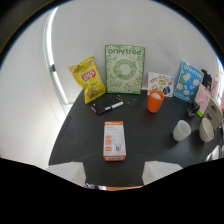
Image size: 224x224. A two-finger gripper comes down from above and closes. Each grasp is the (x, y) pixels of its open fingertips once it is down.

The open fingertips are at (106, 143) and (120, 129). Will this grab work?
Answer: No

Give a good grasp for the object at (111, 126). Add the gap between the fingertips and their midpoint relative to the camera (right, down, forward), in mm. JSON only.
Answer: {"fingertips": [[101, 142], [126, 141]], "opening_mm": 81, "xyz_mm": [7, 95, 271]}

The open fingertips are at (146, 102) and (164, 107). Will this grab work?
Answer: No

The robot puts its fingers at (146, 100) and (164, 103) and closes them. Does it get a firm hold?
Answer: Yes

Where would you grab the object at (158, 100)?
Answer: [[146, 98], [163, 104]]

